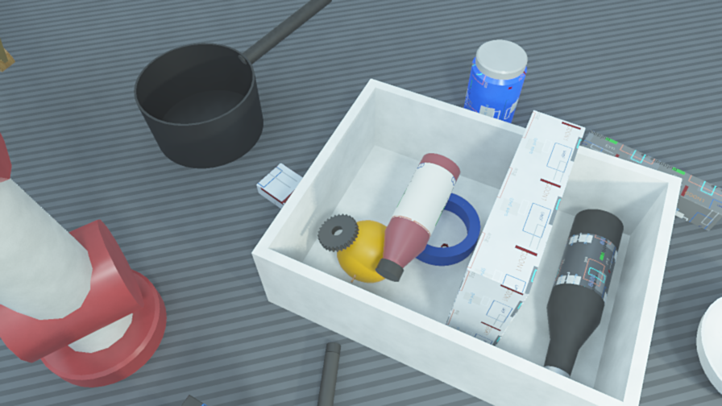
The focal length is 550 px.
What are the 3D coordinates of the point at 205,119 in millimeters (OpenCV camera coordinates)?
(-244, -131, 866)

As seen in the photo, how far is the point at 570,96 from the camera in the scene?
890mm

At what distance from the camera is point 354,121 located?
0.710 m

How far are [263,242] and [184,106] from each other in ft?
1.272

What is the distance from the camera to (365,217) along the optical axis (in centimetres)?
75.7

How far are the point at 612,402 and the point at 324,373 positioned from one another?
29.6 cm

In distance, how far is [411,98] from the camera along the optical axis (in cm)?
72.3

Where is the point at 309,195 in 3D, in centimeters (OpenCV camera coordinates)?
(-6.2, -0.9, 65.3)

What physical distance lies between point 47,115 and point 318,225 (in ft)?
1.648

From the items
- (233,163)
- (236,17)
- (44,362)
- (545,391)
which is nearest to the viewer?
(545,391)

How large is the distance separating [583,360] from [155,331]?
498 mm

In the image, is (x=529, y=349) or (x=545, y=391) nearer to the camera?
(x=545, y=391)

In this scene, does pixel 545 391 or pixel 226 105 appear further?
pixel 226 105

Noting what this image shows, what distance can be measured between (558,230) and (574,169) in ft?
0.310

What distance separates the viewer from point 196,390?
628 millimetres

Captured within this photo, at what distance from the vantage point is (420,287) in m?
0.695

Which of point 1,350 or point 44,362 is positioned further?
point 1,350

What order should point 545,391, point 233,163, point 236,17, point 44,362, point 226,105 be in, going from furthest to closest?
1. point 236,17
2. point 226,105
3. point 233,163
4. point 44,362
5. point 545,391

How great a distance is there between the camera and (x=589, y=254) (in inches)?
25.64

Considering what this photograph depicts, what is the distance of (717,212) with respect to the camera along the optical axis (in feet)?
2.335

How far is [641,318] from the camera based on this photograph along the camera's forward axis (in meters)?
0.543

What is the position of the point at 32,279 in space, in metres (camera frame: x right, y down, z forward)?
(-0.266, 0.062, 0.446)

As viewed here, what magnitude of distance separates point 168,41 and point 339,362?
0.665m
